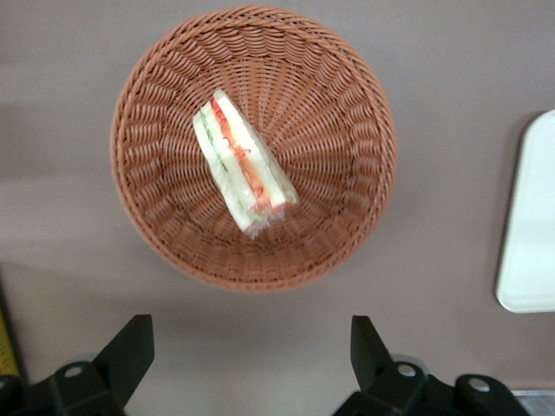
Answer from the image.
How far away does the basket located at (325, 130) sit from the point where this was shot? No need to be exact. 373 millimeters.
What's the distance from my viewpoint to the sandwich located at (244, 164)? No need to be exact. 298 millimeters.
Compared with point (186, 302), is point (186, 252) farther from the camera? No.
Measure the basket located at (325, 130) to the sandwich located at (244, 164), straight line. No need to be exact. 121 millimeters.
